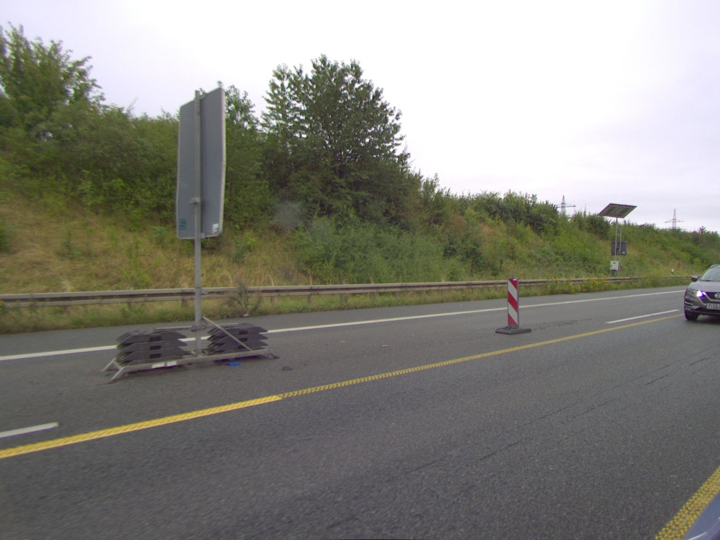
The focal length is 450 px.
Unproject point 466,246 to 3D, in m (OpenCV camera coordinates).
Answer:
(6.41, -1.33, 26.46)

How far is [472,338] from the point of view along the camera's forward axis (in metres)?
8.81

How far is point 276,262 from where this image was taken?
63.7ft

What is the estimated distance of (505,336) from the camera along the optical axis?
923 centimetres

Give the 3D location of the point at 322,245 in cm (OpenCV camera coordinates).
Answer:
(-171, -111, 2059)

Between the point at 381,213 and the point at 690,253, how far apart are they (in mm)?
55289

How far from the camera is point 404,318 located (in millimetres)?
11989

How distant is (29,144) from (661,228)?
7341 centimetres

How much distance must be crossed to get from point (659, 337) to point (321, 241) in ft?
44.1

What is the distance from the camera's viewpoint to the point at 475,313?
527 inches

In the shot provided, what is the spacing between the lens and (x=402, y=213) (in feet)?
84.7

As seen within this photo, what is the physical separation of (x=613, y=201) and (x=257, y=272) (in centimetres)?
2829

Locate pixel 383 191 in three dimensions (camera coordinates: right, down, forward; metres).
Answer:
(1.43, -4.49, 26.51)

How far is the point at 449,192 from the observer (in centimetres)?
3042

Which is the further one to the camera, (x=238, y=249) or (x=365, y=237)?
(x=365, y=237)

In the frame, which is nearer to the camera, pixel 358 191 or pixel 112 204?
pixel 112 204

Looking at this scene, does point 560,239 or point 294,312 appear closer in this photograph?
point 294,312

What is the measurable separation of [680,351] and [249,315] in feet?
32.9

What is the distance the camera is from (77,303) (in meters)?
10.7

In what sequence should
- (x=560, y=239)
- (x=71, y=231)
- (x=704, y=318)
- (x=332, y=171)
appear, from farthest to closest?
1. (x=560, y=239)
2. (x=332, y=171)
3. (x=71, y=231)
4. (x=704, y=318)

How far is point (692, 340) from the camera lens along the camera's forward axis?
28.5 feet

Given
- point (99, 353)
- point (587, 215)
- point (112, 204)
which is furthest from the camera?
point (587, 215)

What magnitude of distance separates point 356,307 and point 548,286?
12.7 metres
